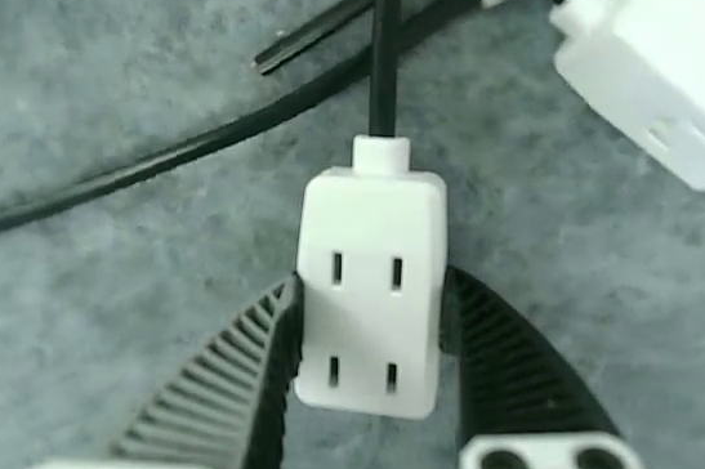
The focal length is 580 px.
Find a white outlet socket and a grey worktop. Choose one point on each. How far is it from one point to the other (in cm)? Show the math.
White outlet socket: pixel (366, 309), depth: about 11.5 cm
Grey worktop: pixel (124, 302), depth: about 13.5 cm
Offset in the image plane: about 5.6 cm
Depth offset = 13.5 - 11.5 = 2.0 cm
Total distance = sqrt(offset in the image plane^2 + depth offset^2) = sqrt(5.6^2 + 2.0^2) = 5.9 cm
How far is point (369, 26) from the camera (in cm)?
11.8
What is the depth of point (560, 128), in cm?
12.4
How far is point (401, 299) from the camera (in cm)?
11.5
